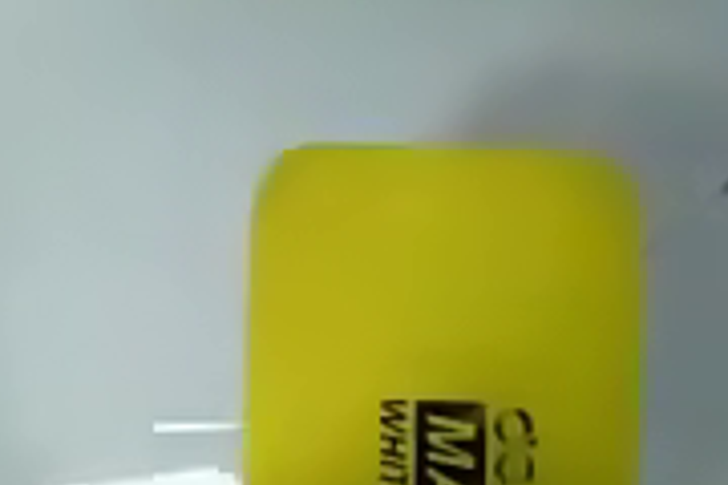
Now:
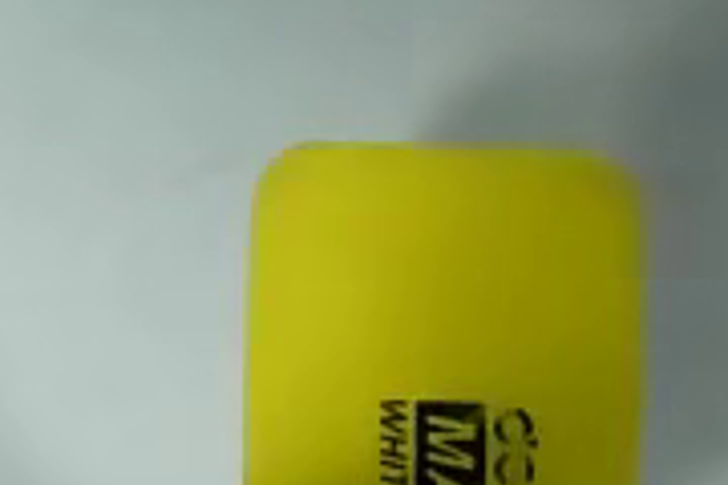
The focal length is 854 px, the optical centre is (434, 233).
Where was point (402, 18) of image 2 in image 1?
[54, 197]
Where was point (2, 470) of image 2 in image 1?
out of view
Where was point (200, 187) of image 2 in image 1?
out of view
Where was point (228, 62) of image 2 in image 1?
out of view
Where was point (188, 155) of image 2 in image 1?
out of view
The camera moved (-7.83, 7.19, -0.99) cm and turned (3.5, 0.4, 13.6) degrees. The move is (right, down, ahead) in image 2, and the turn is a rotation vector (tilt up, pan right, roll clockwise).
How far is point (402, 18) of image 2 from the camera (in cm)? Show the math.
Match in image 1: (54, 197)
Lens distortion: too large to triangulate
Estimated depth ~ 18.9 cm
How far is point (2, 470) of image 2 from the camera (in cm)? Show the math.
Match in image 1: out of view, so can't triangulate
Estimated depth ~ 18.0 cm
